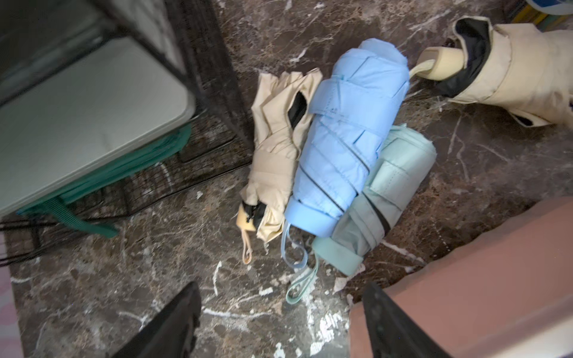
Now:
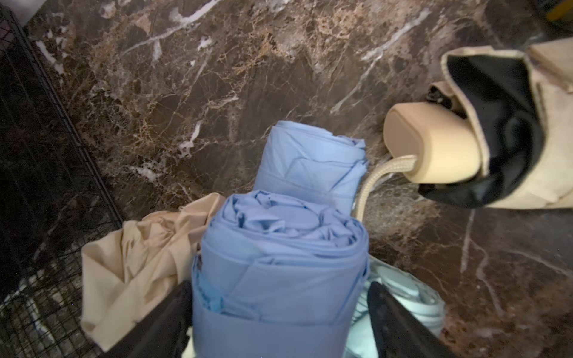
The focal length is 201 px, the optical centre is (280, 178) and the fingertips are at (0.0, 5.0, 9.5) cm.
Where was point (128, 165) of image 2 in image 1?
[253, 66]
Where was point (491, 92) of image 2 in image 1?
[472, 33]
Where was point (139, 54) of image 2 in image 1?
[276, 5]
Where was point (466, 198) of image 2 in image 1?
[455, 82]
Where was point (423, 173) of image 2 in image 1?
[436, 69]
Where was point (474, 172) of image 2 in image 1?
[460, 67]
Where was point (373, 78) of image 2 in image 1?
[414, 39]
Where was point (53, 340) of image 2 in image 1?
[167, 173]
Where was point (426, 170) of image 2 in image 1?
[437, 66]
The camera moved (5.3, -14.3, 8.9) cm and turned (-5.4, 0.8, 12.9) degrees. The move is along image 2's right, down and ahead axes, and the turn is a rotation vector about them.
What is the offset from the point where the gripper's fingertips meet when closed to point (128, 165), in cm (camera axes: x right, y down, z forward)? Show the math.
Same point in image 1: (253, 66)
Lens distortion: small, but non-square pixels can throw off triangulation
Depth by eye ≈ 16.7 cm
Right of the camera = (x - centre x) · depth / focal length = (128 - 280) · 16.7 / 201 = -12.6 cm
Down from the camera = (y - centre y) · depth / focal length = (165 - 178) · 16.7 / 201 = -1.1 cm
From the fingertips = (right, down, depth) - fingertips = (-12.6, -1.1, 16.7) - (0.0, 5.0, 9.5) = (-12.6, -6.1, 7.2) cm
Is that point where the fingertips would close? no
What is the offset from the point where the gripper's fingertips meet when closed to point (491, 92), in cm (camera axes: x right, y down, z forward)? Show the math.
Same point in image 1: (472, 33)
Lens distortion: small, but non-square pixels can throw off triangulation
Depth by eye ≈ 8.6 cm
Right of the camera ≈ 9.1 cm
Down from the camera ≈ -3.5 cm
From the fingertips = (right, down, depth) - fingertips = (9.1, -3.5, 8.6) - (0.0, 5.0, 9.5) = (9.1, -8.5, -0.9) cm
Is that point where the fingertips would close? no
